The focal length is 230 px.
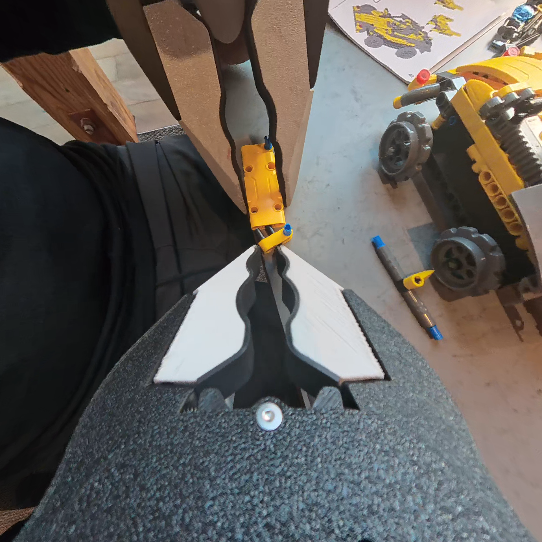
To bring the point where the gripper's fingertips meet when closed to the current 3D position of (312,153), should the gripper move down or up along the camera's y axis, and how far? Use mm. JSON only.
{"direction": "up", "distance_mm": 75}

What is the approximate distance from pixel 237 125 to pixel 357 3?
16.0cm

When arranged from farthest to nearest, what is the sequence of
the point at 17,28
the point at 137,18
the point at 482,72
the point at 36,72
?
the point at 36,72, the point at 17,28, the point at 482,72, the point at 137,18

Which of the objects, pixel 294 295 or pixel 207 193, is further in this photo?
pixel 207 193

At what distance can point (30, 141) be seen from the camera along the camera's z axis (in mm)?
194

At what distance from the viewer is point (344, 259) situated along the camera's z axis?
0.501 ft

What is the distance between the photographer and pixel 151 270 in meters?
0.226

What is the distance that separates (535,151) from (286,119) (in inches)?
4.71

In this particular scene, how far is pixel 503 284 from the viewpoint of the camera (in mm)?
127

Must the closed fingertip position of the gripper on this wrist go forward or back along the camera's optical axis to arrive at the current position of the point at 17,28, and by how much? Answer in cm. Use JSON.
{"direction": "forward", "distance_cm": 4.6}

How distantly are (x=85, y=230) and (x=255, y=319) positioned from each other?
16.1 cm

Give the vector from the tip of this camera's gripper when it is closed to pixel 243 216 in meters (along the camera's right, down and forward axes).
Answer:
(-0.035, -0.058, 0.144)

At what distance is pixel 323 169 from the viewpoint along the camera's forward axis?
16.9 cm

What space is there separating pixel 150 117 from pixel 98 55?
0.476 metres

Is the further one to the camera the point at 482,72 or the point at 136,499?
the point at 482,72

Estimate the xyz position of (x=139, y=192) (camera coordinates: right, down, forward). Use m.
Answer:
(-0.146, -0.087, 0.252)

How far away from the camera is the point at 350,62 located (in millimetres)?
192

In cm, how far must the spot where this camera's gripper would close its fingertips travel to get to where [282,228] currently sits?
1.7

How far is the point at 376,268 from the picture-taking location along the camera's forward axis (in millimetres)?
151

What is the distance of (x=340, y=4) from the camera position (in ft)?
0.651

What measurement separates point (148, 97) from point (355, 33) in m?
1.202

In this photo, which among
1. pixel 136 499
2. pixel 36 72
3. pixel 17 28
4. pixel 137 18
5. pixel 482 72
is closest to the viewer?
pixel 136 499

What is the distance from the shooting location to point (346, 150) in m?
0.172

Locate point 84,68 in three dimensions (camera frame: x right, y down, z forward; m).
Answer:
(-0.572, -0.621, 0.696)

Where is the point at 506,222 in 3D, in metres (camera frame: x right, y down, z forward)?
(0.126, -0.026, 0.121)

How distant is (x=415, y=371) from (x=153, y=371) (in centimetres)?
7.5

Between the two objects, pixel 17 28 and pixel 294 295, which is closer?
pixel 294 295
